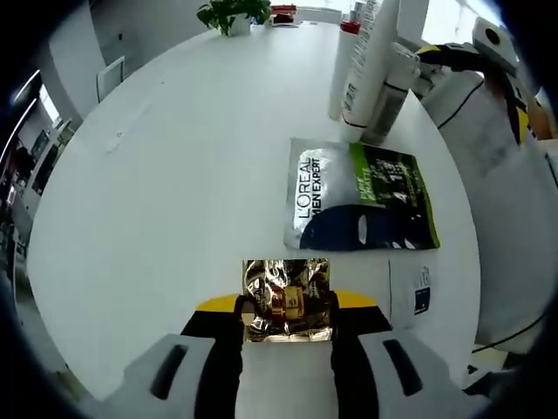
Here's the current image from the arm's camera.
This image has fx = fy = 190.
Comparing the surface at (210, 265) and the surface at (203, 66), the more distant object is the surface at (203, 66).
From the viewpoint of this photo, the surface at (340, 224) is fourteen centimetres away.
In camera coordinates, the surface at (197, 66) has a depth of thirty-four centimetres.
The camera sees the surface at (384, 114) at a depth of fifteen centimetres.
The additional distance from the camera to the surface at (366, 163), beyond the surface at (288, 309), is seven centimetres.
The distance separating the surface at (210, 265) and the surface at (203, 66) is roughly forty-eight centimetres.
